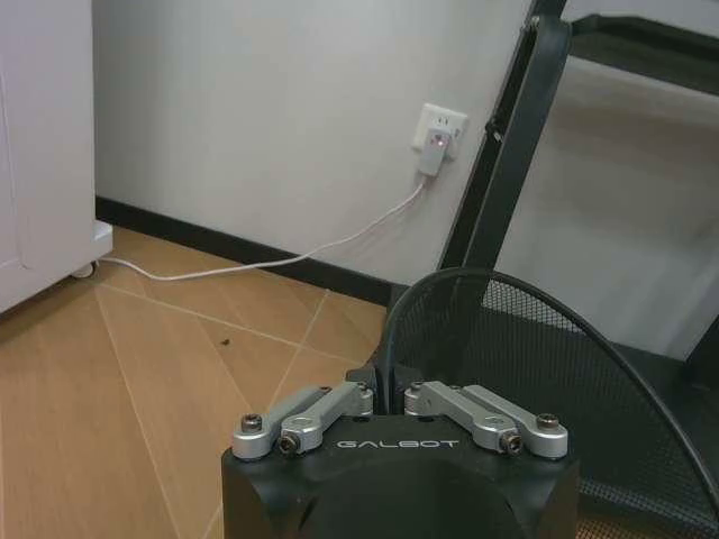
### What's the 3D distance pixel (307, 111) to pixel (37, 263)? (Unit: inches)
20.9

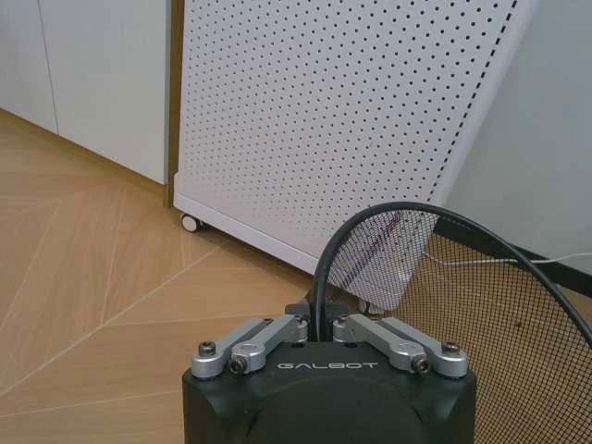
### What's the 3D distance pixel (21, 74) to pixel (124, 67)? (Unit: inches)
16.6

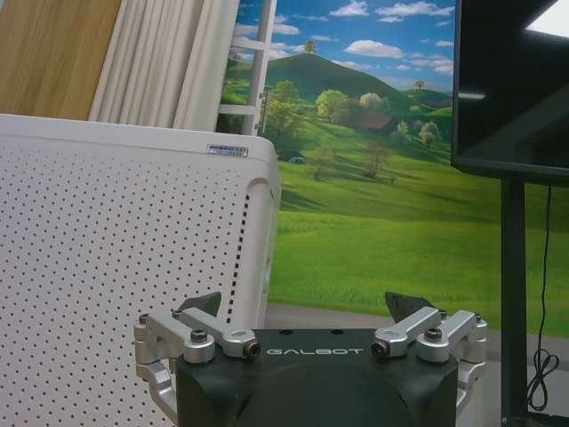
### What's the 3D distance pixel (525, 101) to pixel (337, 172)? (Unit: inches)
20.6

